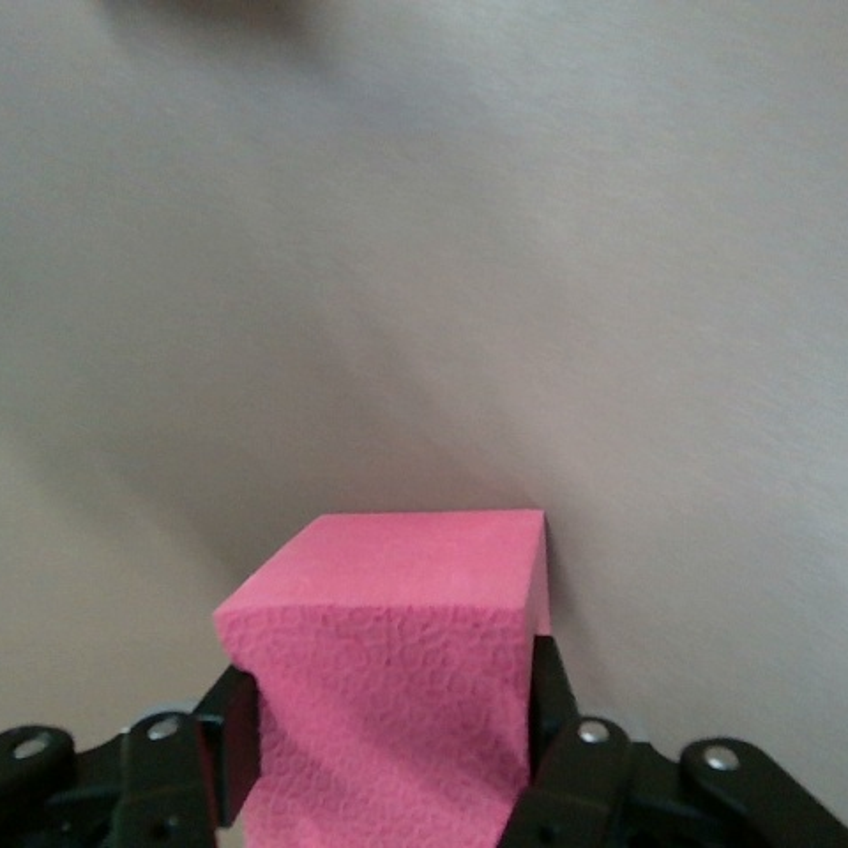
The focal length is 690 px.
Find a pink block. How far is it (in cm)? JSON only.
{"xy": [382, 635], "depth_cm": 12.8}
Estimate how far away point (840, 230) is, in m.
0.149
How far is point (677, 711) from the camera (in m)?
0.174
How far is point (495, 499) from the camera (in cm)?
17.5
